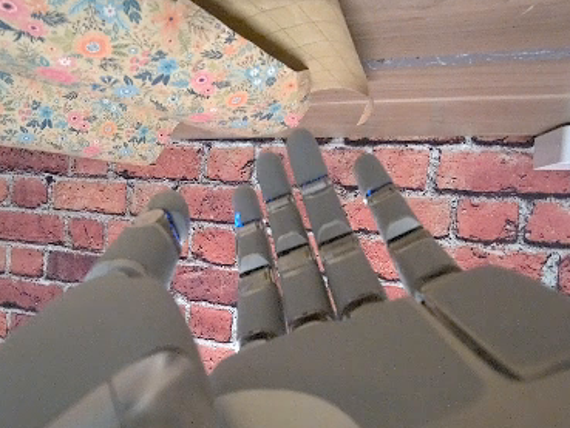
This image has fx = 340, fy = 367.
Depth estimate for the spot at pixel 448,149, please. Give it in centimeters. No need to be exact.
56 cm.

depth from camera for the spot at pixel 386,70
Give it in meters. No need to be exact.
0.32 m.

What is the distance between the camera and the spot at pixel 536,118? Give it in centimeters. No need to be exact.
45 cm.

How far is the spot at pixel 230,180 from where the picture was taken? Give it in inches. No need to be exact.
24 in.

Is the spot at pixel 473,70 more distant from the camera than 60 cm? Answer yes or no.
No.

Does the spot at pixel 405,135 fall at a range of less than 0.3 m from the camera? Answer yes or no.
No.

